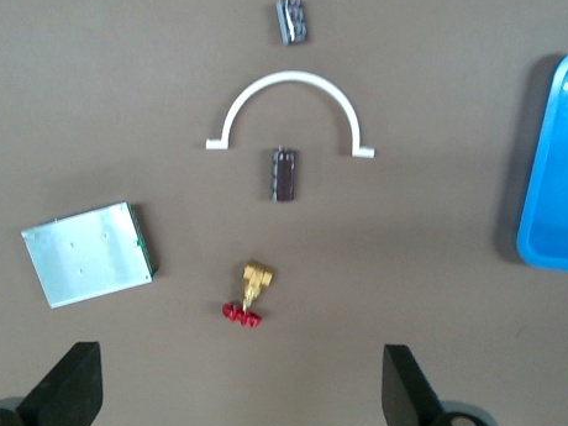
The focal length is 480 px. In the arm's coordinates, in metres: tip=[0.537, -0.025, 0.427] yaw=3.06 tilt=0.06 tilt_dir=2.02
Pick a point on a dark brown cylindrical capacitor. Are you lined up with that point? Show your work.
Dark brown cylindrical capacitor: at (283, 172)
Spot straight below the gripper: (253, 192)
Error right in the image ≈ 0.035 m
Error up in the image ≈ 0.027 m
Image right, in the arm's axes = (cos(yaw), sin(yaw)) = (cos(3.06), sin(3.06)) = (-0.997, 0.082)
Image up, in the arm's axes = (-sin(yaw), cos(yaw)) = (-0.082, -0.997)
Move = error right × image right + error up × image up = 0.035 × (-0.997, 0.082) + 0.027 × (-0.082, -0.997) = (-0.037, -0.024) m
New position = tip + move = (0.537, -0.025) + (-0.037, -0.024) = (0.500, -0.049) m
Length of the move = √((-0.037)² + (-0.024)²) = 0.044 m
Lined up (within 0.02 m)? 0.044 ≥ 0.02, so no
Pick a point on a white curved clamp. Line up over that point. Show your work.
White curved clamp: at (313, 79)
Spot straight below the gripper: (253, 192)
Error right in the image ≈ 0.070 m
Error up in the image ≈ 0.133 m
Image right, in the arm's axes = (cos(yaw), sin(yaw)) = (cos(3.06), sin(3.06)) = (-0.997, 0.082)
Image up, in the arm's axes = (-sin(yaw), cos(yaw)) = (-0.082, -0.997)
Move = error right × image right + error up × image up = 0.070 × (-0.997, 0.082) + 0.133 × (-0.082, -0.997) = (-0.081, -0.127) m
New position = tip + move = (0.537, -0.025) + (-0.081, -0.127) = (0.456, -0.152) m
Length of the move = √((-0.081)² + (-0.127)²) = 0.151 m
Lined up already (within 0.02 m)? 0.151 ≥ 0.02, so no
